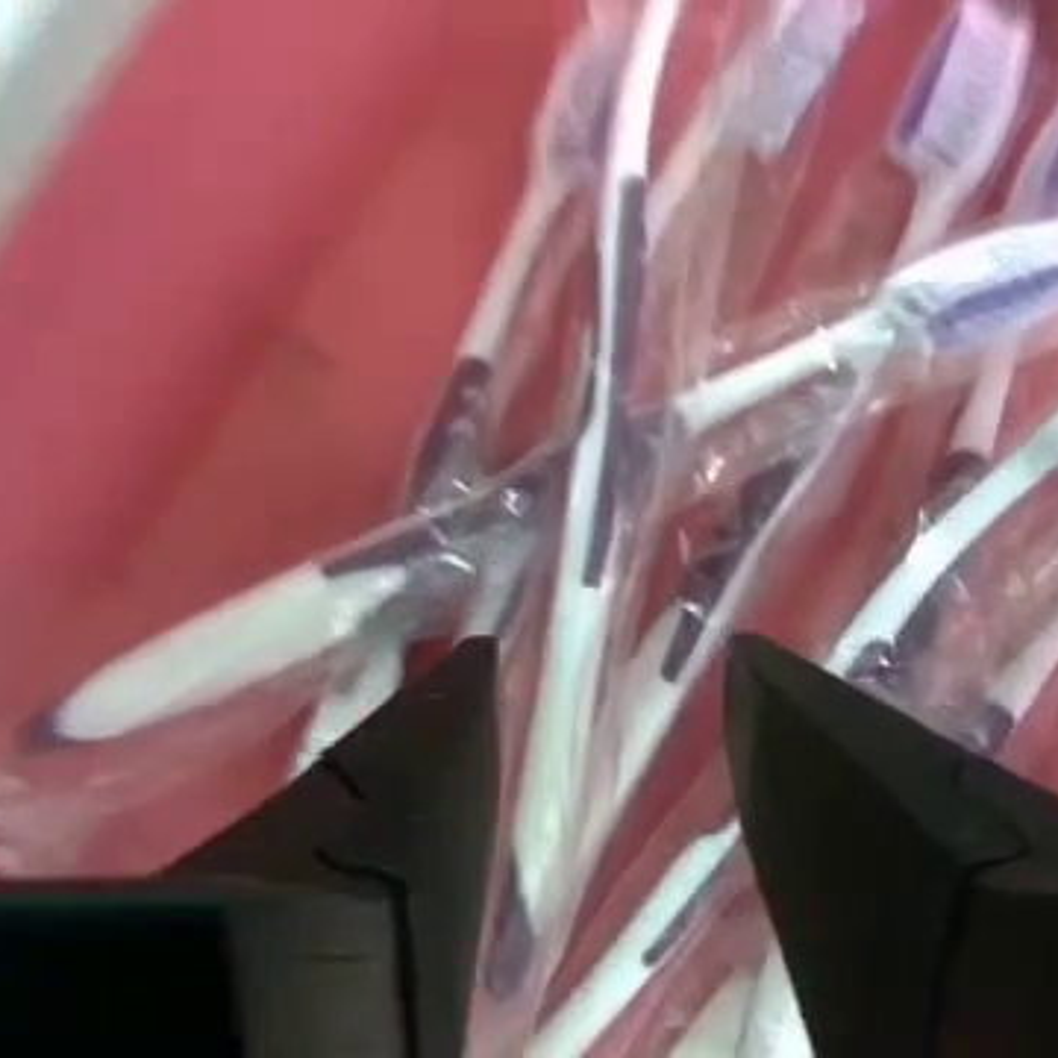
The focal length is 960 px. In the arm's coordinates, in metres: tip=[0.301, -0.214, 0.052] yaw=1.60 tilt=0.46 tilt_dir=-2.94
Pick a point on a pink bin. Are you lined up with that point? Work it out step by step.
Pink bin: pixel (301, 398)
Where the gripper would land: (631, 666)
Offset right in the image ~ -0.058 m
Offset up in the image ~ 0.045 m
Image right, in the arm's axes = (cos(yaw), sin(yaw)) = (cos(1.60), sin(1.60)) = (-0.029, 1.000)
Image up, in the arm's axes = (-sin(yaw), cos(yaw)) = (-1.000, -0.029)
Move = offset right * image right + offset up * image up = -0.058 * (-0.029, 1.000) + 0.045 * (-1.000, -0.029) = (-0.043, -0.059) m
Goal = tip + move = (0.301, -0.214) + (-0.043, -0.059) = (0.258, -0.273) m
Distance to move = sqrt((-0.043)**2 + (-0.059)**2) = 0.073 m
Lined up (within 0.02 m)? 0.073 >= 0.02, so no
